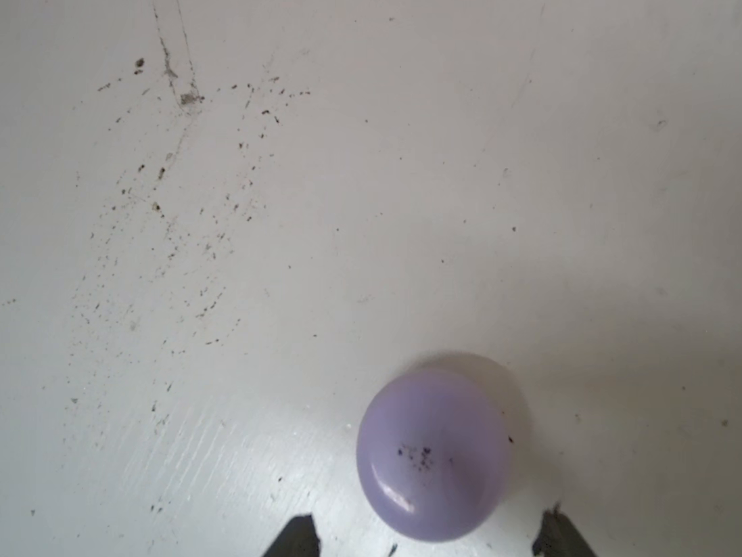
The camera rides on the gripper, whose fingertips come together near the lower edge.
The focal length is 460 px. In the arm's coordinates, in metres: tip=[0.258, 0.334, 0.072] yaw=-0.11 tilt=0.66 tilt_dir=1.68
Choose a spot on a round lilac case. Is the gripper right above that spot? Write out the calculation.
Round lilac case: pixel (431, 439)
Spot straight below the gripper: (446, 489)
Error right in the picture ≈ -0.004 m
Error up in the picture ≈ 0.014 m
Picture right, in the arm's axes = (cos(yaw), sin(yaw)) = (cos(-0.11), sin(-0.11)) = (0.994, -0.110)
Picture up, in the arm's axes = (-sin(yaw), cos(yaw)) = (0.110, 0.994)
Move = error right × picture right + error up × picture up = -0.004 × (0.994, -0.110) + 0.014 × (0.110, 0.994) = (-0.002, 0.014) m
Target = tip + move = (0.258, 0.334) + (-0.002, 0.014) = (0.256, 0.348) m
Length of the move = √((-0.002)² + 0.014²) = 0.014 m
Lined up (within 0.02 m)? 0.014 < 0.02, so yes
